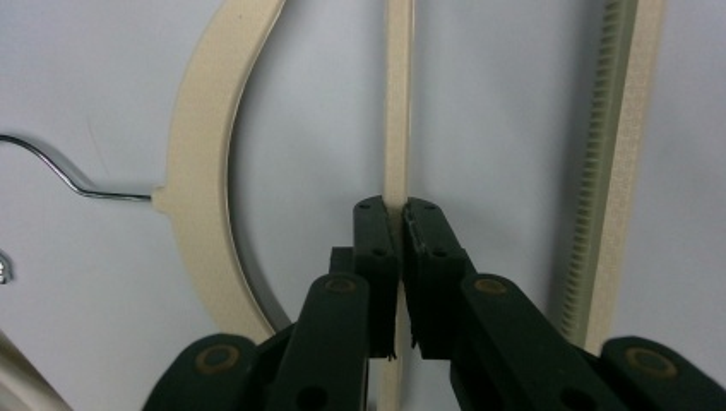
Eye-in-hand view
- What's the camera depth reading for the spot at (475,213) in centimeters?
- around 10.9 centimetres
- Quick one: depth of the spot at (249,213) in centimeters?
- around 11.7 centimetres
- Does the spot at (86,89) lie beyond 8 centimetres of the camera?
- yes
